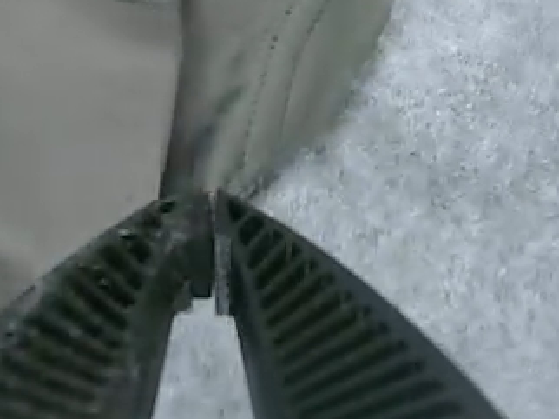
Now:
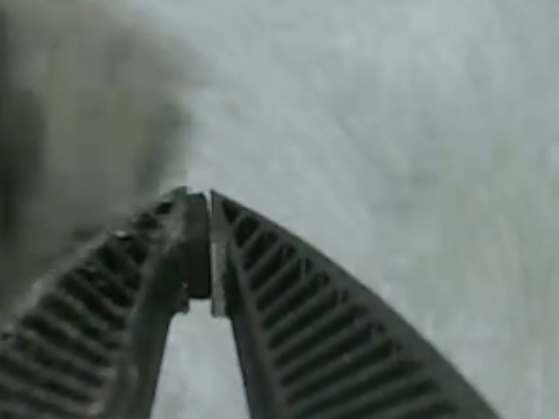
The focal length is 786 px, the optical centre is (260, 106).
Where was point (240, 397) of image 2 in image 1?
hidden
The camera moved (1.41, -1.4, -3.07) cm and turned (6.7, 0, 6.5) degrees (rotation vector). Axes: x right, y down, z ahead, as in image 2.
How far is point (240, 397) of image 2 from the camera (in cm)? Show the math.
In image 1: hidden, so can't triangulate
Estimated depth ≈ 23.8 cm
